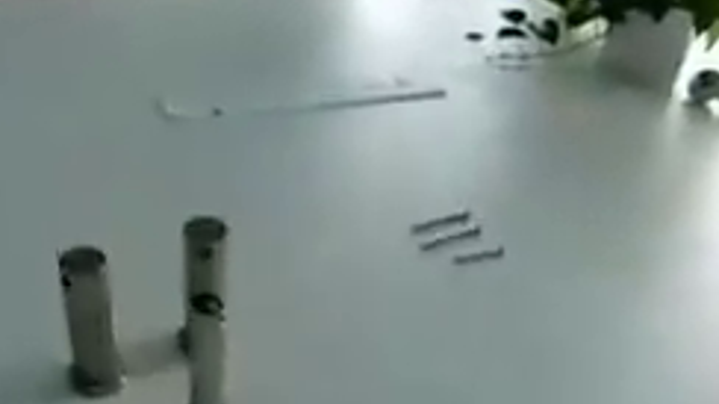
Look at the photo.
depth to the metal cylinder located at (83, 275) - 223 mm
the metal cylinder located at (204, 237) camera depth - 252 mm
